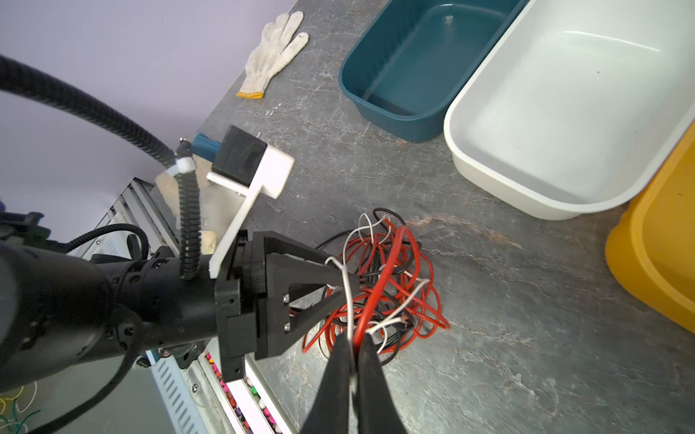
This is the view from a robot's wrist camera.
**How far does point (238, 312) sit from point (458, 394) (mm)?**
221 mm

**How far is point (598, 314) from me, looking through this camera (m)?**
0.217 m

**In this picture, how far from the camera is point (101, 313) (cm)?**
12.6 cm

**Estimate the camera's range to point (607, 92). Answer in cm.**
26.6 cm

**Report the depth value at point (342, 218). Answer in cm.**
33.7 cm

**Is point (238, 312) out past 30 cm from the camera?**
no

